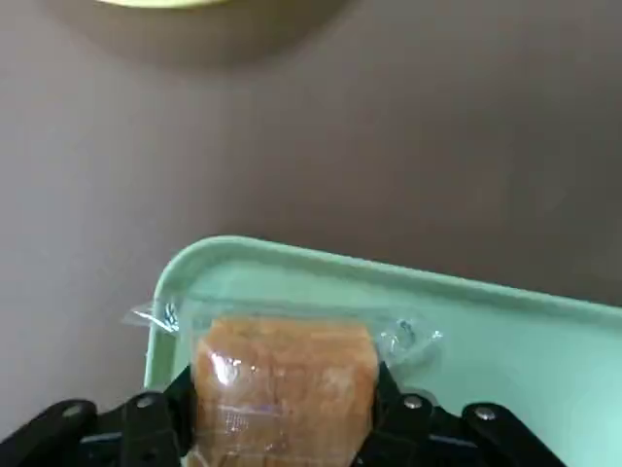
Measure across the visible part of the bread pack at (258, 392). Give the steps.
True span: about 5.6 cm
Edges: (196, 392), (374, 392)
Span in pixels = 374 - 196 = 178 px
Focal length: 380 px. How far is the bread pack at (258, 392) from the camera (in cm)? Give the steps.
Depth = focal length * true span / span in pixels = 380 * 5.6 / 178 = 12.0 cm
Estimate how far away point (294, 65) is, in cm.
16.0
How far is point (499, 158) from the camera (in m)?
0.161
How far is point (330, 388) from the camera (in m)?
0.116
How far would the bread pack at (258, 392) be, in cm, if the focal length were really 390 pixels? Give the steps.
Depth = focal length * true span / span in pixels = 390 * 5.6 / 178 = 12.3 cm
